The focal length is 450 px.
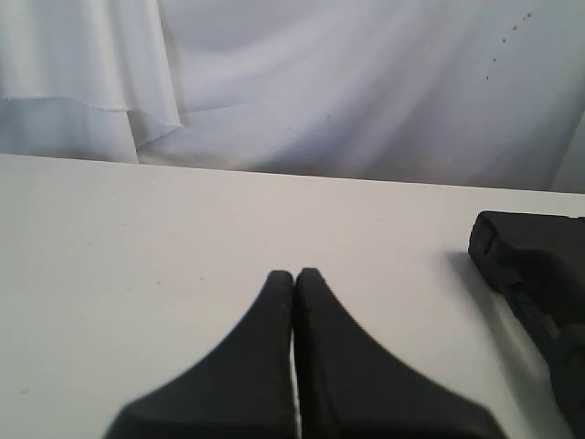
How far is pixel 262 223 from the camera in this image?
1.828 feet

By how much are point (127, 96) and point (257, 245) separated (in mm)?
366

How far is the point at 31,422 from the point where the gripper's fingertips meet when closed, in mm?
287

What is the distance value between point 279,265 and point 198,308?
3.98 inches

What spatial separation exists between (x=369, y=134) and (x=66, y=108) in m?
0.49

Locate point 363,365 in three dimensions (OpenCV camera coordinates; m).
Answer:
(0.011, 0.026, 0.071)

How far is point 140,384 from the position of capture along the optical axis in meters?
0.34

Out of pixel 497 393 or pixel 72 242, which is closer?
pixel 497 393

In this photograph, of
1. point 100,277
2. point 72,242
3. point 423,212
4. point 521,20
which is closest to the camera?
point 100,277

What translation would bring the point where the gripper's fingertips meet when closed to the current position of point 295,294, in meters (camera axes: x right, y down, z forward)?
(-0.001, -0.011, -0.019)

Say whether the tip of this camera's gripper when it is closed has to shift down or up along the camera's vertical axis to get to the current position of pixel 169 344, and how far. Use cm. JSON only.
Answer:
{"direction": "down", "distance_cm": 8.9}

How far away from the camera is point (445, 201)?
2.084 ft

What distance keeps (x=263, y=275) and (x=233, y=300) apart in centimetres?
4.7

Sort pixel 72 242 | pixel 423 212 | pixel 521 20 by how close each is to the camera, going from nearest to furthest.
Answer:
pixel 72 242, pixel 423 212, pixel 521 20

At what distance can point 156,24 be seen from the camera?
2.173 ft

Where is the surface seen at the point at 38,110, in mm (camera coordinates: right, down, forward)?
(-399, -141, 720)

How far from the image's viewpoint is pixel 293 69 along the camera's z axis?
704 millimetres

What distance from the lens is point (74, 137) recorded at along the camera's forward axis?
2.436ft

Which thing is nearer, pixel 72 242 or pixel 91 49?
pixel 72 242

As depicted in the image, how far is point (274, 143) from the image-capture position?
761 mm

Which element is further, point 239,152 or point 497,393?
point 239,152

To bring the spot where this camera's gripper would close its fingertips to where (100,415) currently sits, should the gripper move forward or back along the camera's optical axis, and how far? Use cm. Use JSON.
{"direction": "forward", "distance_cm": 19.6}

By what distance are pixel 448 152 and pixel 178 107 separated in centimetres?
45.9

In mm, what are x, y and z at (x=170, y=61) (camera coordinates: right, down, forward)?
(-188, -214, 706)

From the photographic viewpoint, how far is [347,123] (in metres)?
0.74

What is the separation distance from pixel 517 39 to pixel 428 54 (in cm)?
13.5

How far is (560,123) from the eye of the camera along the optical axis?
2.453 feet
